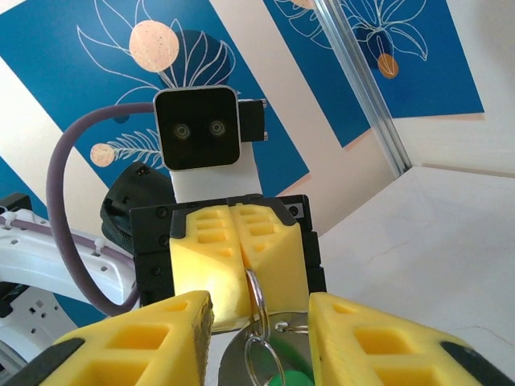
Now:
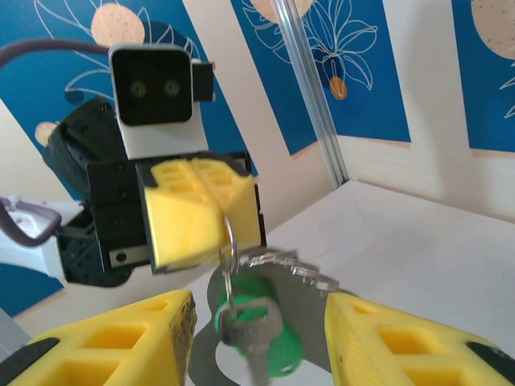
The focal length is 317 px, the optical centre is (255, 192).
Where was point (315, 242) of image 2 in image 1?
[378, 238]
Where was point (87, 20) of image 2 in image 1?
[125, 41]
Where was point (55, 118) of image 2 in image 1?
[108, 139]
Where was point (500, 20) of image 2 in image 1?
out of view
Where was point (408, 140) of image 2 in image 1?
[480, 110]
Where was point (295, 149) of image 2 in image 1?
[347, 140]
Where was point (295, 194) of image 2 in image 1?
[352, 188]
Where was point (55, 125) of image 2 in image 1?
[106, 145]
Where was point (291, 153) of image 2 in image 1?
[343, 145]
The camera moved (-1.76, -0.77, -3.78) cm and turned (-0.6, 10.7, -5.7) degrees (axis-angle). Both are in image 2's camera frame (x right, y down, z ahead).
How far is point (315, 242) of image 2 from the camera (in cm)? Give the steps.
Same point in image 1: (378, 238)
Lens distortion: small
Corrected for the turn = (378, 238) rotated by (0.6, -10.7, 5.7) degrees = (309, 241)
Parallax in x = 309 - 315 = -6 px, too small to triangulate
Depth by eye ≈ 71.8 cm
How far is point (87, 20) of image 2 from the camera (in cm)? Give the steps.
Same point in image 1: (125, 41)
Lens distortion: small
Corrected for the turn = (125, 41) rotated by (0.6, -10.7, 5.7) degrees = (67, 5)
Parallax in x = 67 - 87 = -20 px
Pixels from centre = 67 - 255 = -188 px
Depth = (focal length * move right - pixels from centre * move ahead) / parallax = (317 * (-1.76) - (-188) * (-3.78)) / (-20) = (-557.92 - 710.64) / (-20) = -1268.56 / (-20) = 63.4 cm
